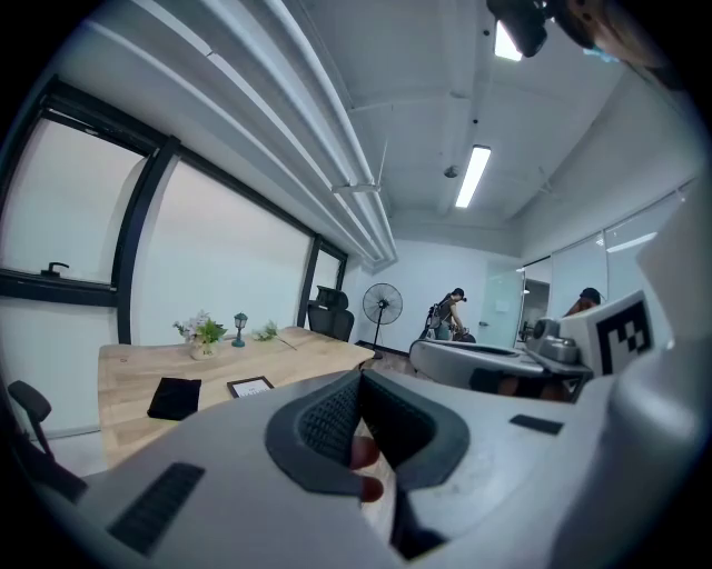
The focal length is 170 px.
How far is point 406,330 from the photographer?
3258 mm

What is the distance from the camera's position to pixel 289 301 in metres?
1.801

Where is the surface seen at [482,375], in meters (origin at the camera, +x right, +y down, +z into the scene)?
(0.081, 0.058, 0.087)

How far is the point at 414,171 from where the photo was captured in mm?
2396

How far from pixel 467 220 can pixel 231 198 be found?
13.178 feet

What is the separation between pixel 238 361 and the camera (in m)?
0.630

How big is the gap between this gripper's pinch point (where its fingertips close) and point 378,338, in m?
3.471

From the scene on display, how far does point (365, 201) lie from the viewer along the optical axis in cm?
157.0

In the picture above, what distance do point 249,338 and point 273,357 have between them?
0.286 meters

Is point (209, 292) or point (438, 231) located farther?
point (438, 231)

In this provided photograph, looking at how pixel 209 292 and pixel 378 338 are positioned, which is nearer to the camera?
pixel 209 292

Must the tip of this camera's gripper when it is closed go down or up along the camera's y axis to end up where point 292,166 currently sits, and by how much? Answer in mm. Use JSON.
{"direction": "up", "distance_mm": 962}

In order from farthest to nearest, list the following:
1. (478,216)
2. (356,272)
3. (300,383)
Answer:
(478,216)
(356,272)
(300,383)

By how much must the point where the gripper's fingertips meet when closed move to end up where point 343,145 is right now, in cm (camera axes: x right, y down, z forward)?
(-10.5, -89.3, 69.6)

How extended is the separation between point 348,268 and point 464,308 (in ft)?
7.820

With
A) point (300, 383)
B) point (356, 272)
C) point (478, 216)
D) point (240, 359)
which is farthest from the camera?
point (478, 216)

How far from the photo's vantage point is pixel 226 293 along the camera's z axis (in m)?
1.087

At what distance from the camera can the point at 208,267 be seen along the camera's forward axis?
0.929 m

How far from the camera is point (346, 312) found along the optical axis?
129.3 centimetres

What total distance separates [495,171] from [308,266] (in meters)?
3.142

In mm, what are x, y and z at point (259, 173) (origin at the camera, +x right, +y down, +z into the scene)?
(-645, -732, 860)

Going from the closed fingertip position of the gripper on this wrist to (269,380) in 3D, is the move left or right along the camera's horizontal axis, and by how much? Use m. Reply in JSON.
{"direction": "left", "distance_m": 0.372}

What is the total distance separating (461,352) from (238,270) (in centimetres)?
150.1

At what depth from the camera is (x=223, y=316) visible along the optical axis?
1.070m

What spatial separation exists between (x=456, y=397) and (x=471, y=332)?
143.39 inches

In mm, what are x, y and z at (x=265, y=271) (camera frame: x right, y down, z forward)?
(-880, -142, 1430)

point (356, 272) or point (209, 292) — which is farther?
point (356, 272)
